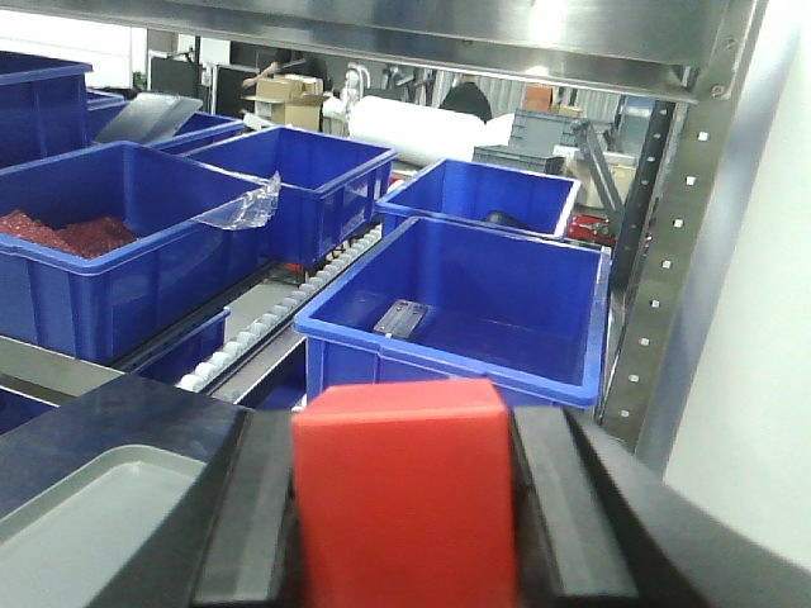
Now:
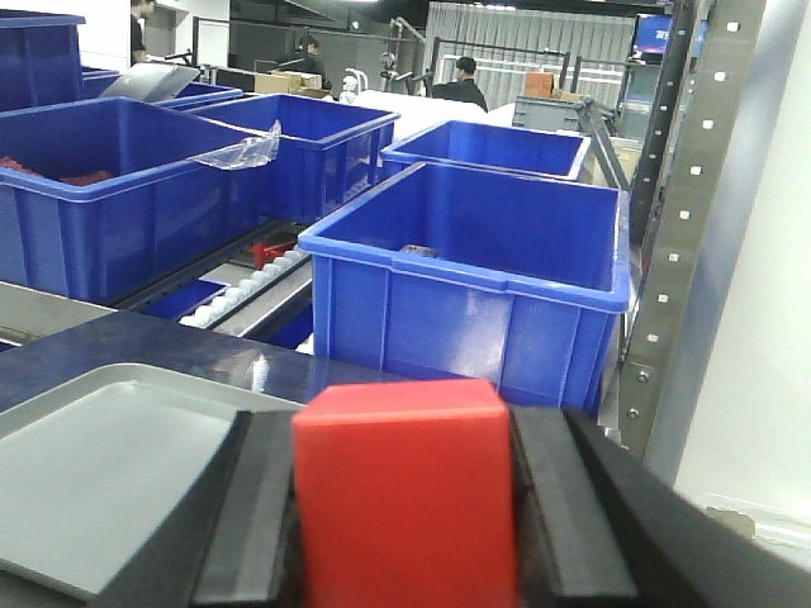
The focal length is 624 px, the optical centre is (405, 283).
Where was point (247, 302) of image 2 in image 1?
[245, 359]
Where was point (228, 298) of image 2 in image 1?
[227, 353]
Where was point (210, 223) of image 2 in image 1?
[211, 273]
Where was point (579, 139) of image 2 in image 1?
[569, 184]
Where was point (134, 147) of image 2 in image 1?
[138, 196]
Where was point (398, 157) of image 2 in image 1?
[393, 210]
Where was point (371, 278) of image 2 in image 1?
[361, 361]
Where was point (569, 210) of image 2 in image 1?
[554, 270]
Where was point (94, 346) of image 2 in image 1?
[101, 419]
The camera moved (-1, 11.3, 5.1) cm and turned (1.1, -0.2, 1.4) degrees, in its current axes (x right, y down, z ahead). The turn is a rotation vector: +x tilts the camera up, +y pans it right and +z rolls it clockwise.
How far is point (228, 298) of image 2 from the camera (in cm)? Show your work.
Match in image 1: (227, 353)
Lens distortion: small
Corrected for the turn = (227, 353) rotated by (-1.1, 0.2, -1.4) degrees = (231, 369)
Parallax in y = 369 - 298 = 71 px
Pixels from centre = 369 - 283 = 86 px
Depth = (focal length * move down - pixels from centre * move ahead) / parallax = (624 * 11.3 - 86 * 5.1) / 71 = (7051.2 - 438.6) / 71 = 6612.6 / 71 = 93.1 cm
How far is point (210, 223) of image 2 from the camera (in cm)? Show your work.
Match in image 1: (211, 273)
Lens distortion: small
Corrected for the turn = (211, 273) rotated by (-1.1, 0.2, -1.4) degrees = (213, 290)
Parallax in y = 290 - 223 = 67 px
Pixels from centre = 290 - 283 = 7 px
Depth = (focal length * move down - pixels from centre * move ahead) / parallax = (624 * 11.3 - 7 * 5.1) / 67 = (7051.2 - 35.7) / 67 = 7015.5 / 67 = 104.7 cm
